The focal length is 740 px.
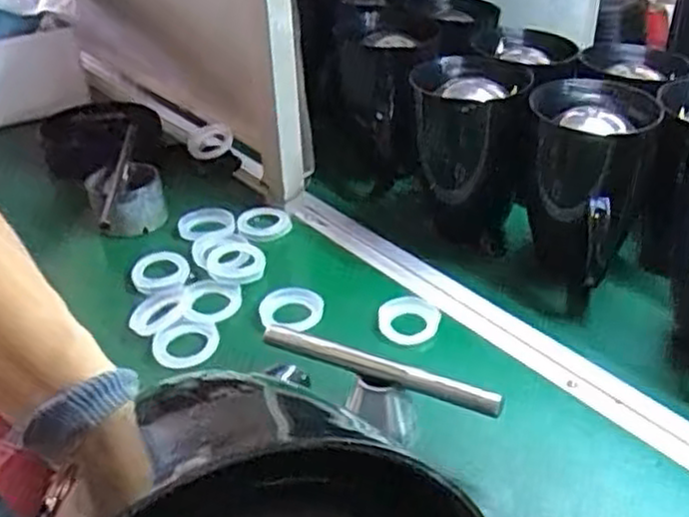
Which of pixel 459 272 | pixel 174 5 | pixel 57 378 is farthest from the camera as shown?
pixel 174 5

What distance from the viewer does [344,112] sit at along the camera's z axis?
3.138 feet

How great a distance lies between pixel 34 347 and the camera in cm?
38.4

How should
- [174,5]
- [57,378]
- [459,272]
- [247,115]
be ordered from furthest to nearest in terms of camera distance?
[174,5], [247,115], [459,272], [57,378]

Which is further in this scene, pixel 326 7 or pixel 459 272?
pixel 326 7

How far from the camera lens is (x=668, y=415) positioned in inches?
23.30

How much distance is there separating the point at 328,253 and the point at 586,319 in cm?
30.1

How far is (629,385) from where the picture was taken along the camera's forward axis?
62.8cm

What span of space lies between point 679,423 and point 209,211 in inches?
22.45

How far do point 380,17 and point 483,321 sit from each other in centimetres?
48.0

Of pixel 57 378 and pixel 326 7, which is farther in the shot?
pixel 326 7

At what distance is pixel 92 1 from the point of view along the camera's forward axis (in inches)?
48.18

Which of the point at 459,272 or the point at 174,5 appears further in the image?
the point at 174,5

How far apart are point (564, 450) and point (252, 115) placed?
1.828ft

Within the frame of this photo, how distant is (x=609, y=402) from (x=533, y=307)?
0.475 ft

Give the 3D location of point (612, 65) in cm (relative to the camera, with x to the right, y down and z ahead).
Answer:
(31.4, -22.7, 82.4)

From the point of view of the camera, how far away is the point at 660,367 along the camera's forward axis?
66.3cm

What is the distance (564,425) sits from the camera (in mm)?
608

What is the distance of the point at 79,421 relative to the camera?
1.228 ft

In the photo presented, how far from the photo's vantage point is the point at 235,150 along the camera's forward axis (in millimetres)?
1007

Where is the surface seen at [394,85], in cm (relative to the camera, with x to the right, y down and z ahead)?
(6.2, -20.6, 87.5)

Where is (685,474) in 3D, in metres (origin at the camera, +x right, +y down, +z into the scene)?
(0.270, 0.172, 0.554)

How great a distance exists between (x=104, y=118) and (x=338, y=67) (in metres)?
0.314
